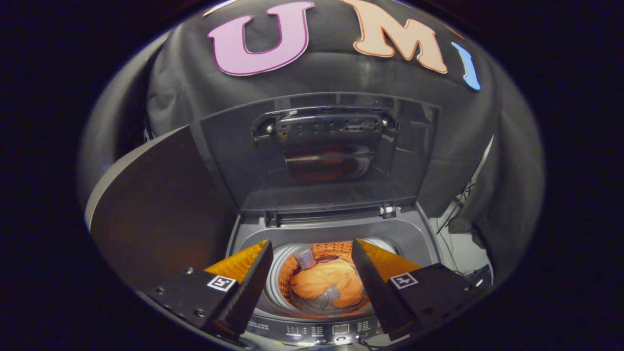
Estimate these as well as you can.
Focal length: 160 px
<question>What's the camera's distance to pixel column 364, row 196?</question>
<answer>298 mm.</answer>
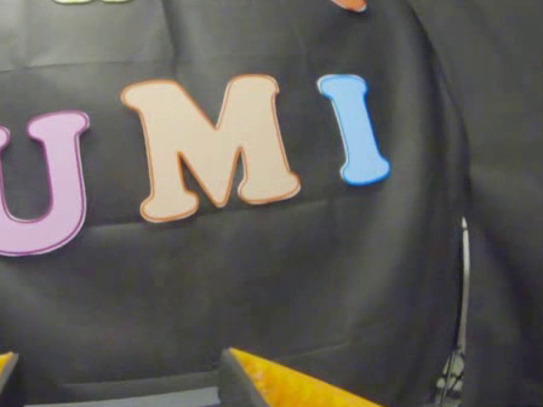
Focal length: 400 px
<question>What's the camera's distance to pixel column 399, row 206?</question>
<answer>955 mm.</answer>
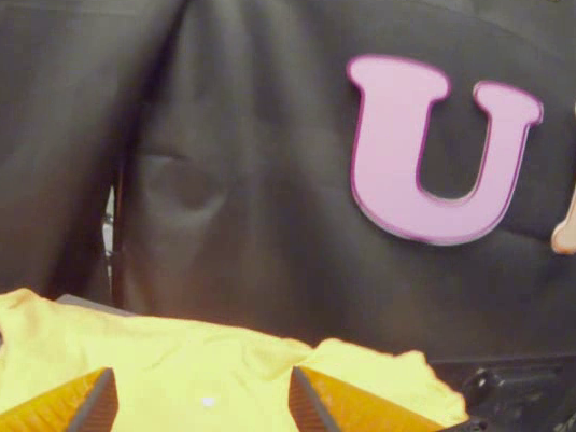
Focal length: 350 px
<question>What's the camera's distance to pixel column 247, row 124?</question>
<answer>507 mm.</answer>
